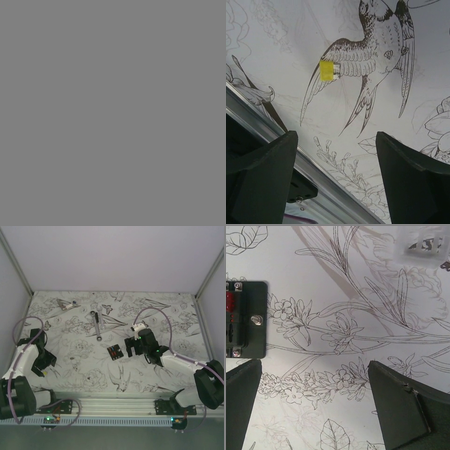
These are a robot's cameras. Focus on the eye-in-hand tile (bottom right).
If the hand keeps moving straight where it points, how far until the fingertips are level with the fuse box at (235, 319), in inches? Around 2.3 in forward.
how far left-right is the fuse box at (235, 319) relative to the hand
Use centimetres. 7.9 cm to the left, more or less.
